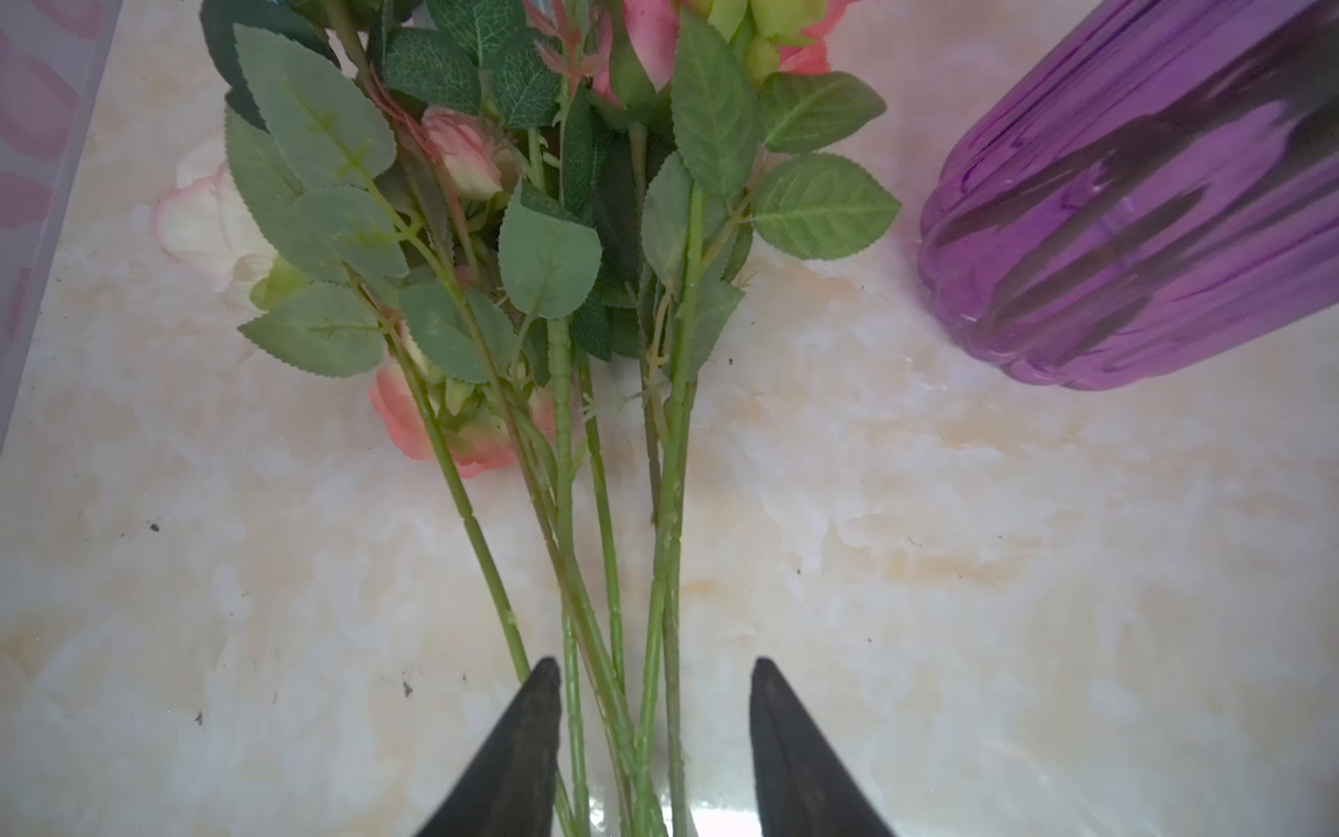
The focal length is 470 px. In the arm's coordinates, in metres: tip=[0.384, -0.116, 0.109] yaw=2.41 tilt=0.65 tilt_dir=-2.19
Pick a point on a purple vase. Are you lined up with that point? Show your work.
Purple vase: pixel (1132, 213)
Spot straight below the gripper: (665, 607)
Error right in the picture ≈ 0.119 m
Error up in the picture ≈ 0.099 m
Picture right, in the arm's axes = (cos(yaw), sin(yaw)) = (cos(2.41), sin(2.41)) = (-0.744, 0.668)
Picture up, in the arm's axes = (-sin(yaw), cos(yaw)) = (-0.668, -0.744)
Move = error right * picture right + error up * picture up = 0.119 * (-0.744, 0.668) + 0.099 * (-0.668, -0.744) = (-0.155, 0.006) m
New position = tip + move = (0.384, -0.116) + (-0.155, 0.006) = (0.229, -0.110) m
Distance to move = sqrt((-0.155)^2 + 0.006^2) = 0.155 m
Lined up (within 0.02 m)? 0.155 >= 0.02, so no
